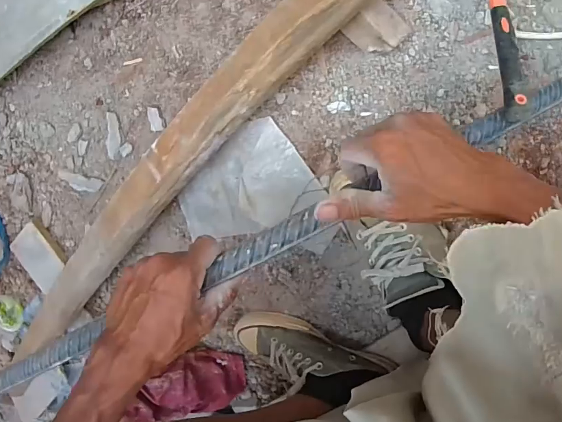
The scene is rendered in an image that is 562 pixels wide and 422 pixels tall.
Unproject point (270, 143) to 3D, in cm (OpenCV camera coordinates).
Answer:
(-1.4, -8.5, 52.9)

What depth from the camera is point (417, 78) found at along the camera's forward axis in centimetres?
46.9

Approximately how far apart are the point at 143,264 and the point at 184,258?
3.9 cm

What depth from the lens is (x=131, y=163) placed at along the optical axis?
59.7 centimetres

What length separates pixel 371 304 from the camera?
596mm

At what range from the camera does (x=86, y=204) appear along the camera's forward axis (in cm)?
64.8

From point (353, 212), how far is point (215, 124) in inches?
8.76

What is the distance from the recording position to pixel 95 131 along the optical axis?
603 mm

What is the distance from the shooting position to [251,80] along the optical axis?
43.4 centimetres

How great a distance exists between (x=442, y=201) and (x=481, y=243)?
0.417ft

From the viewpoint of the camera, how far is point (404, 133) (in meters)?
0.298

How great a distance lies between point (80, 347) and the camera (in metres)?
0.359

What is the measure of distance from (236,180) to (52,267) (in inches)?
15.18

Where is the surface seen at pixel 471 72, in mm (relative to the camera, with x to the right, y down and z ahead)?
(227, -168, 452)

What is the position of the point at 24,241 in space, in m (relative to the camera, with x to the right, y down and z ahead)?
(-0.465, 0.057, 0.656)

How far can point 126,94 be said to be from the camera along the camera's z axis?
0.563 metres
